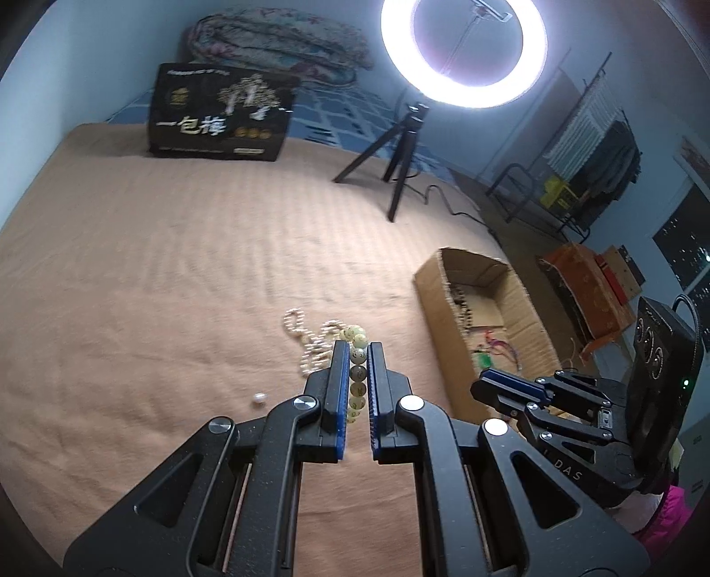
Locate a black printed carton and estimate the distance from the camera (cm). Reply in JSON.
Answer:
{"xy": [219, 116], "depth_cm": 32.4}

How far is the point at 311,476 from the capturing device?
6.97 inches

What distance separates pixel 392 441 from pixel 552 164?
2.188 metres

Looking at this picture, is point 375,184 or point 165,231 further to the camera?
point 375,184

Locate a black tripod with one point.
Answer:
(395, 156)

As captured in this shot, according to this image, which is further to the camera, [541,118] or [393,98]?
[541,118]

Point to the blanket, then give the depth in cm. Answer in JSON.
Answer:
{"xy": [155, 275], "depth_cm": 22.1}

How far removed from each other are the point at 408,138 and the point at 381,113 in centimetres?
78.4

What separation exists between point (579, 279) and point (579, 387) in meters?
1.621

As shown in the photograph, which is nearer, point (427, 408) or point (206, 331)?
point (427, 408)

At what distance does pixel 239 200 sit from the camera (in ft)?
1.093

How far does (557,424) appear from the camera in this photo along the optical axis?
0.113 metres

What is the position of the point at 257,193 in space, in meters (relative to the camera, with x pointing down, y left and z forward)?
(-0.123, 0.139, 0.356)

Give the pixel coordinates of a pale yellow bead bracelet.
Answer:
[357, 377]

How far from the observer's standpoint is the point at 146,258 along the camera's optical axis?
0.742 ft

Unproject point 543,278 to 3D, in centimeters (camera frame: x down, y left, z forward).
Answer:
(-1.3, -119.0, 144.5)

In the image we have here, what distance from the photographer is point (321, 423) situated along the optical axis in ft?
0.237

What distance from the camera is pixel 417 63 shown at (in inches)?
11.43

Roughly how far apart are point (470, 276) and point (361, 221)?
0.188 m

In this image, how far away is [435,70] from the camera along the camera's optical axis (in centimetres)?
29.9

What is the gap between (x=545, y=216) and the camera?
2276 millimetres
